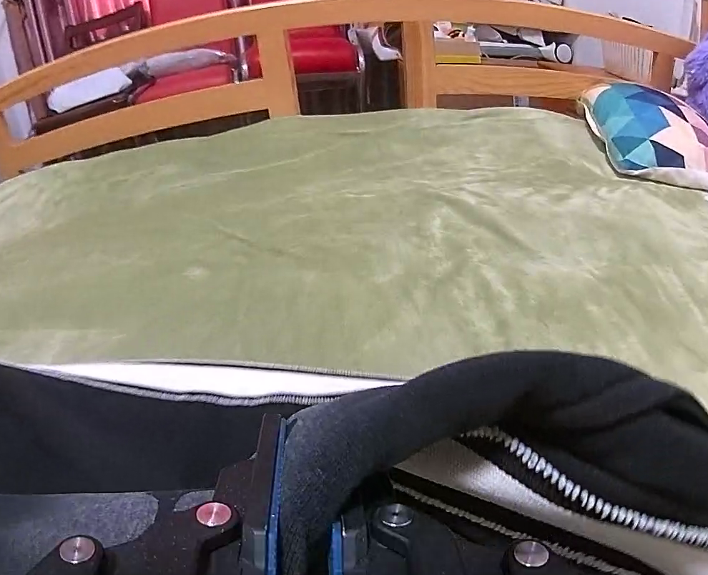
Quick one: the point at (332, 92) nearer the lens than the white zip at pixel (613, 513)? True or false?
False.
Compute the depth of the point at (244, 143) in camera coordinates.
About 740 mm.
Depth of the point at (190, 315) from the viewer?
About 414 mm from the camera.
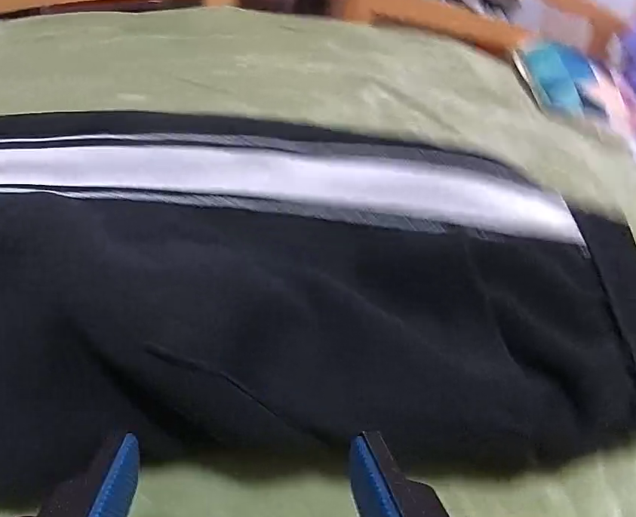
Quick one: the point at (108, 99) nearer the lens than the point at (373, 491)? True or false?
False.
Compute the depth of the point at (364, 77) in camera coordinates.
About 621 mm.
Depth of the point at (407, 495) from the viewer?
About 91 mm from the camera.
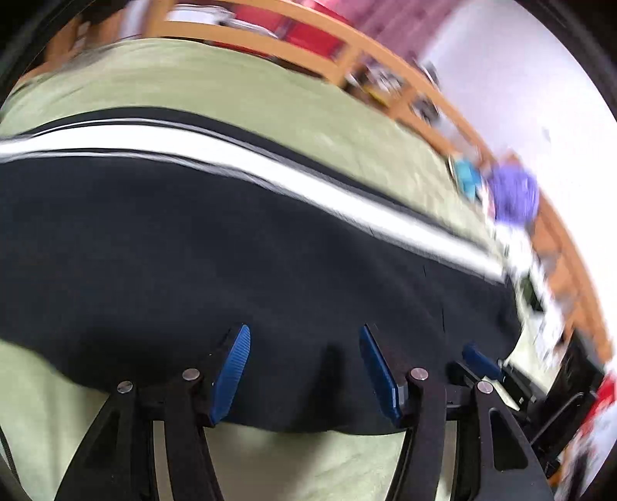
Quick one: the point at (489, 203) nearer the lens than the point at (295, 122)? True or false?
False.
Compute the depth of the point at (126, 272) in camera coordinates.
About 117 mm.
Depth of the green bed cover at pixel (269, 96) from the viewer?
About 396 mm from the camera.
